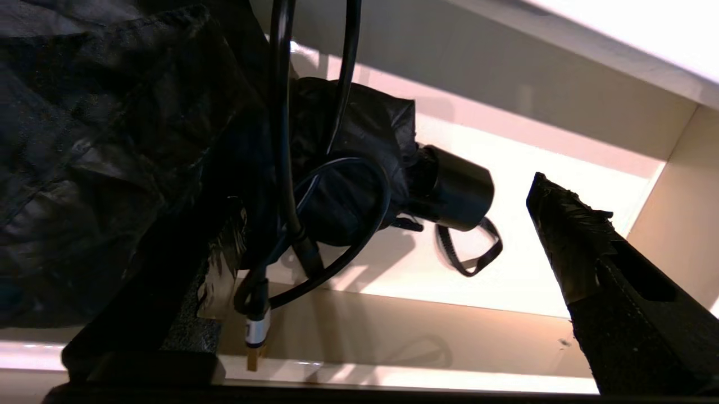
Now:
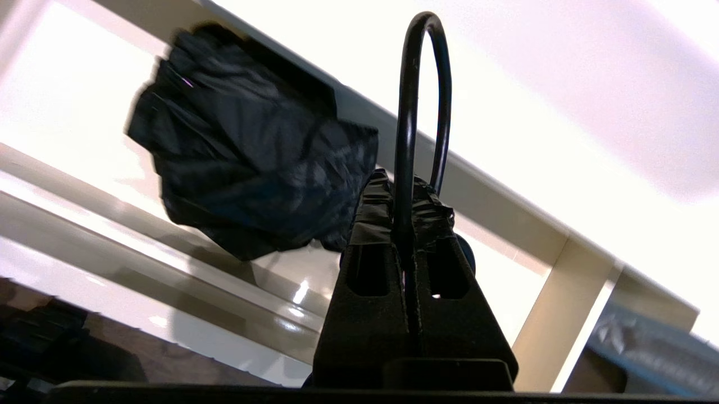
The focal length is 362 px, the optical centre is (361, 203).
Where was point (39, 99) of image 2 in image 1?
out of view
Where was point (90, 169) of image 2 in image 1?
out of view
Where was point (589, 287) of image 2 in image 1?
out of view
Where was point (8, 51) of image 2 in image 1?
out of view
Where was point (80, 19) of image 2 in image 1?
out of view
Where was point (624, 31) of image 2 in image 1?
out of view
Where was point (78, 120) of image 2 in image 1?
out of view
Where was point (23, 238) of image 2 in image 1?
out of view
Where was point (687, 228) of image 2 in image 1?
out of view
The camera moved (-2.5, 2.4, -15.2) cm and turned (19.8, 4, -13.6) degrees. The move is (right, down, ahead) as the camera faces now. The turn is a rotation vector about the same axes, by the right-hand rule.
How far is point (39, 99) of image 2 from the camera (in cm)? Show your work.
Same point in image 1: out of view, so can't triangulate
Depth ≈ 27.3 cm
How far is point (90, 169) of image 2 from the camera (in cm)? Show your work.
Same point in image 1: out of view, so can't triangulate
Depth ≈ 28.5 cm
